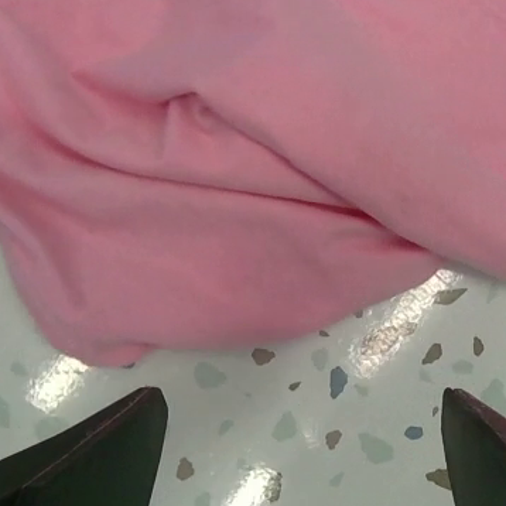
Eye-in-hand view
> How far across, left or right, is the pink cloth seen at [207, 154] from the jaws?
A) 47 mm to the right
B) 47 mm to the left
B)
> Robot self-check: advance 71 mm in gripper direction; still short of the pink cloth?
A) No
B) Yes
B)
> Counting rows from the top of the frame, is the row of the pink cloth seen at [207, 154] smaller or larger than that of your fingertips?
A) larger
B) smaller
B)
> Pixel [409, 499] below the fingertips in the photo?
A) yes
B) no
A)
